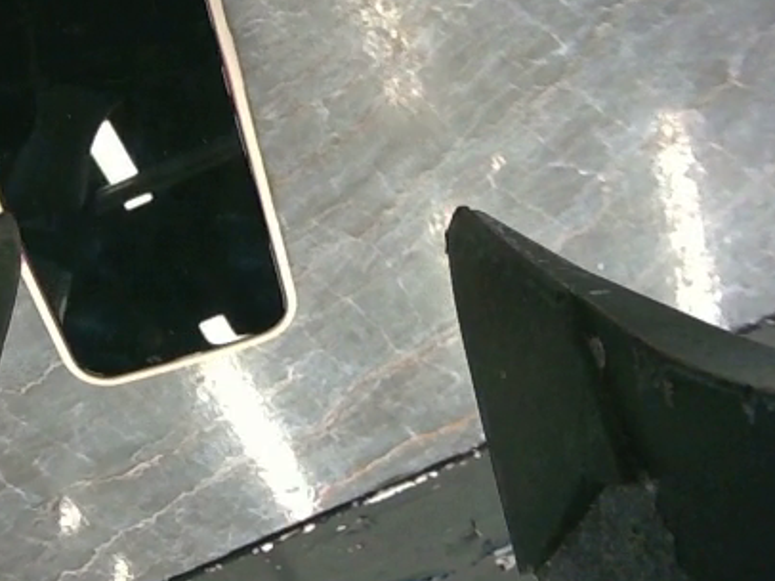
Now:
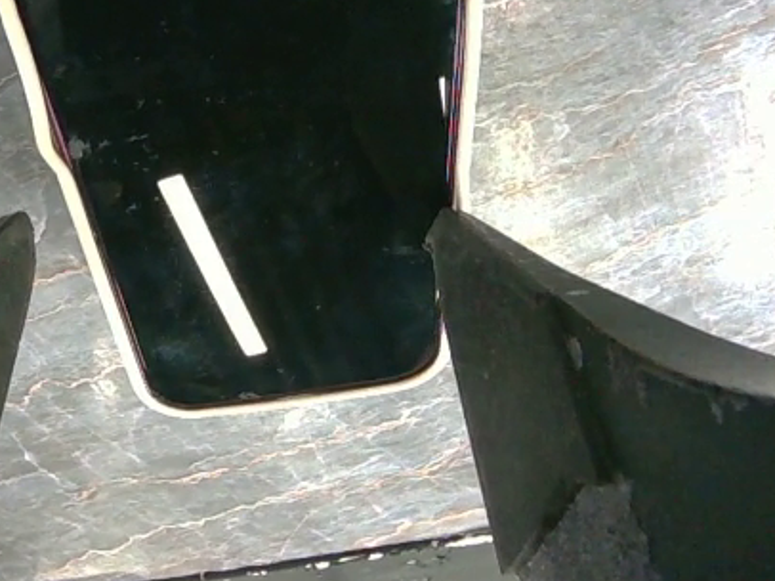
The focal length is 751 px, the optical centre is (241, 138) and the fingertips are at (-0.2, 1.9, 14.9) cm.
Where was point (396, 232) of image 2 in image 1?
[224, 203]
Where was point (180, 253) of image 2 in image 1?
[74, 236]
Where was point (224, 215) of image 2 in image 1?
[97, 201]
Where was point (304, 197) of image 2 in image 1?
[151, 182]
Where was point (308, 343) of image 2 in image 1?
[186, 303]
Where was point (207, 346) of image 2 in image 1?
[111, 315]
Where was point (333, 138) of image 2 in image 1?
[157, 133]
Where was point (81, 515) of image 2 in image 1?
[49, 531]
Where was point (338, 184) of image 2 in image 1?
[172, 169]
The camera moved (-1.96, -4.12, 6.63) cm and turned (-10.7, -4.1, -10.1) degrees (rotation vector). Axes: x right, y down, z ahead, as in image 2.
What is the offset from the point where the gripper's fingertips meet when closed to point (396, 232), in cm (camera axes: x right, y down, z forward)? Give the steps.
Same point in image 1: (224, 203)
Lens distortion: small
Corrected for the turn = (224, 203) rotated by (10.7, 4.1, 10.1) degrees = (279, 64)
Disparity in y = 64 - 232 = -168 px
Pixels from centre = 64 - 138 = -74 px
Depth = (focal length × move down - pixels from centre × move ahead) / disparity = (751 × (-4.12) - (-74) × 6.63) / (-168) = (-3094.12 - (-490.62)) / (-168) = -2603.5 / (-168) = 15.5 cm
Right of the camera = (x - centre x) × depth / focal length = (396 - 241) × 15.5 / 751 = 3.2 cm
Down from the camera = (y - centre y) × depth / focal length = (232 - 138) × 15.5 / 751 = 1.9 cm
From the fingertips = (right, down, depth) - fingertips = (3.2, 1.9, 15.5) - (-0.2, 1.9, 14.9) = (3.4, 0.0, 0.6) cm
If I closed now, would that point be between the fingertips? maybe
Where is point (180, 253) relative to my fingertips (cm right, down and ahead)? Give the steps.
Same point in image 1: (74, 236)
Lens distortion: small
Corrected for the turn = (74, 236) rotated by (10.7, 4.1, 10.1) degrees = (128, 70)
Disparity in y = 70 - 253 = -183 px
Pixels from centre = 70 - 138 = -68 px
Depth = (focal length × move down - pixels from centre × move ahead) / disparity = (751 × (-4.12) - (-68) × 6.63) / (-183) = (-3094.12 - (-450.84)) / (-183) = -2643.28 / (-183) = 14.4 cm
Right of the camera = (x - centre x) × depth / focal length = (180 - 241) × 14.4 / 751 = -1.2 cm
Down from the camera = (y - centre y) × depth / focal length = (253 - 138) × 14.4 / 751 = 2.2 cm
From the fingertips = (right, down, depth) - fingertips = (-1.2, 2.2, 14.4) - (-0.2, 1.9, 14.9) = (-1.0, 0.3, -0.5) cm
If I closed now, would that point be between the fingertips? yes
